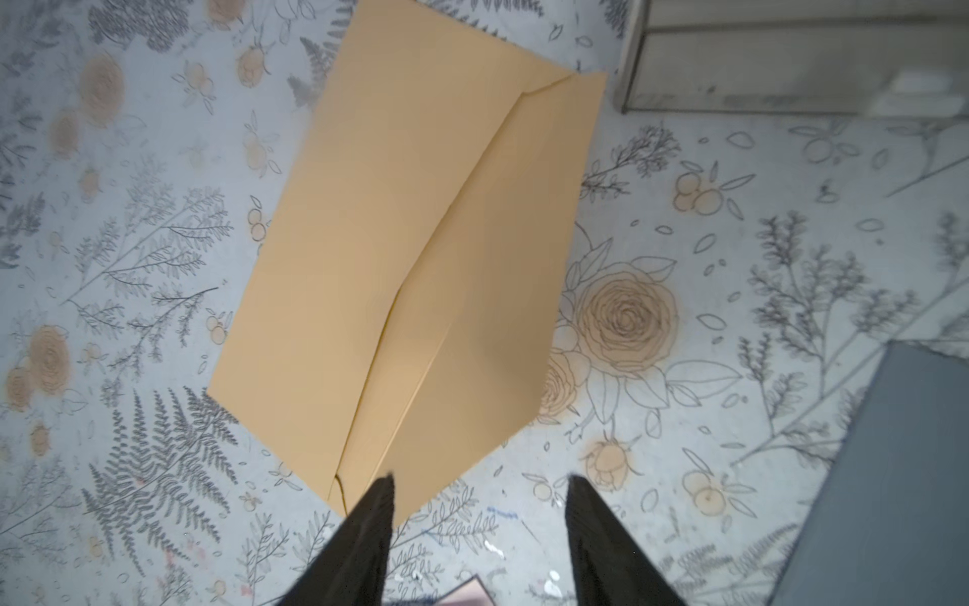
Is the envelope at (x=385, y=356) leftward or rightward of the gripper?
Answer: left
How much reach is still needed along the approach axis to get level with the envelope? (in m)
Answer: 0.073
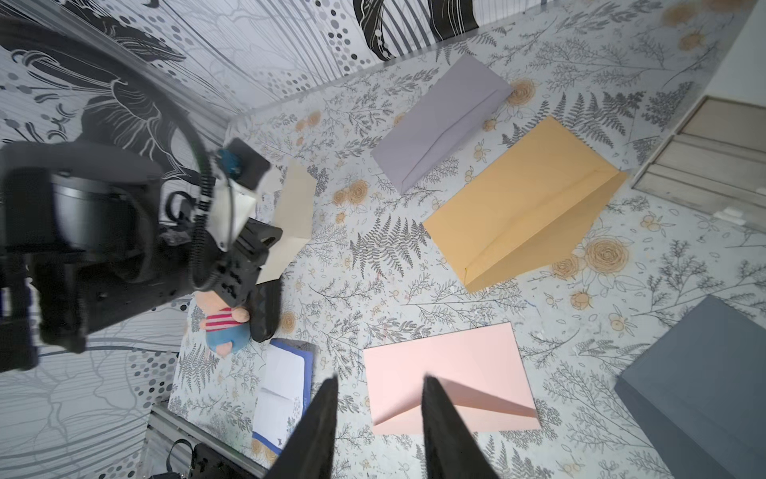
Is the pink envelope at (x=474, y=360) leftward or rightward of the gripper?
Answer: right
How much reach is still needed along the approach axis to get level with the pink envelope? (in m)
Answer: 0.184
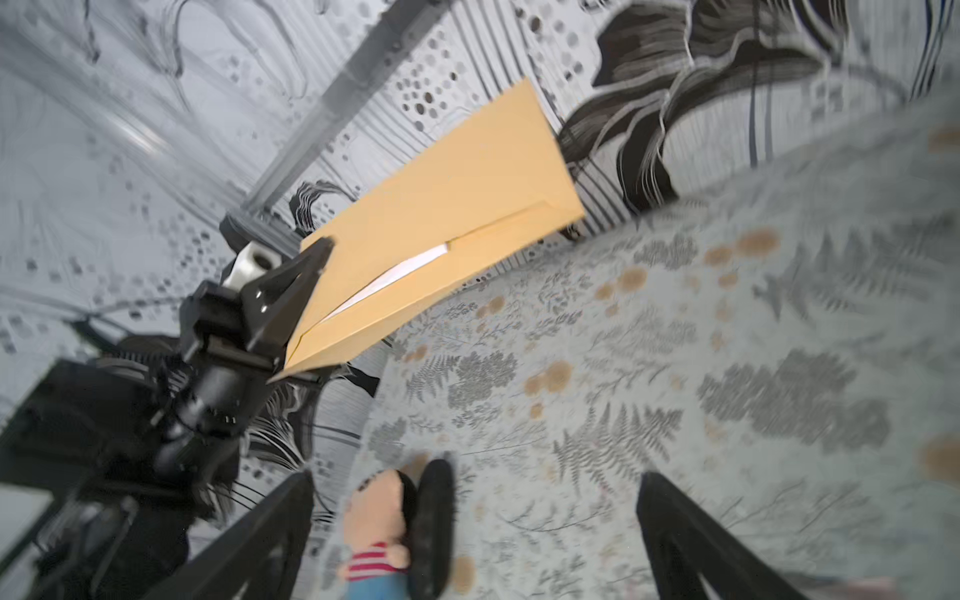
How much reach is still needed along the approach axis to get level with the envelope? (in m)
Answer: 0.142
